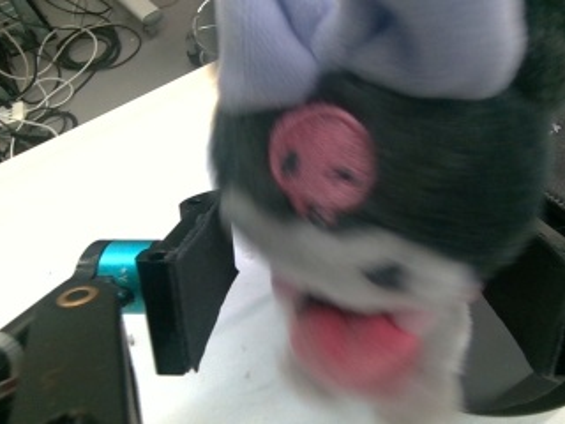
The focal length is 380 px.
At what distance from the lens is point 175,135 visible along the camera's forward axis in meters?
0.243

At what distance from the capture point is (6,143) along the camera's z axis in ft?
3.547

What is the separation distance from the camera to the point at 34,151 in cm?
26.3

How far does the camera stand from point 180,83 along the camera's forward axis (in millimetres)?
272

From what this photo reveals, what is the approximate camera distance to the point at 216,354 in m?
0.177

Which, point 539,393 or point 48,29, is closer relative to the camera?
point 539,393

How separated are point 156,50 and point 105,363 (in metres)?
1.321

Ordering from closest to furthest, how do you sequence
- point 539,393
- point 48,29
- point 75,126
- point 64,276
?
point 539,393 → point 64,276 → point 75,126 → point 48,29

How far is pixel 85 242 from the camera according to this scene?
212 mm

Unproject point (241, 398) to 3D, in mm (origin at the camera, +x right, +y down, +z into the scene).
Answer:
(-17, 80, 167)

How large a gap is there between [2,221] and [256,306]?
0.155 meters

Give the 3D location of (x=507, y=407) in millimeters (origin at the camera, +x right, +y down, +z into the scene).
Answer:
(91, 79, 146)

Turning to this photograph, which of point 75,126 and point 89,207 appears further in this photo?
point 75,126

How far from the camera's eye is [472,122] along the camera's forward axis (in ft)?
0.216

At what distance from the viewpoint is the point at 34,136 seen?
3.559 feet

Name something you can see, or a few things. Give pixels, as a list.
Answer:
- plush (385, 204)

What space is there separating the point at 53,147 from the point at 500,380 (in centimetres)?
28.6

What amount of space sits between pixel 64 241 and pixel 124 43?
4.012 feet
